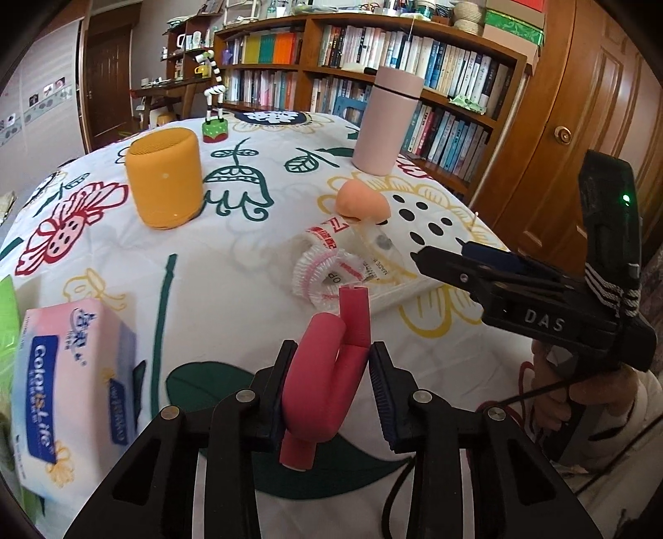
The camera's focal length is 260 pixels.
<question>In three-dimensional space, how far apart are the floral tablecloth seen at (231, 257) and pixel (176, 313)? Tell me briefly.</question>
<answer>They're about 65 mm apart.</answer>
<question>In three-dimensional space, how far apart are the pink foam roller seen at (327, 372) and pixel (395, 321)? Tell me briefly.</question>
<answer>They're about 115 mm apart.</answer>
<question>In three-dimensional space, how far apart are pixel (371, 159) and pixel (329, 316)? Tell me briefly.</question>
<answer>They're about 289 mm apart.</answer>
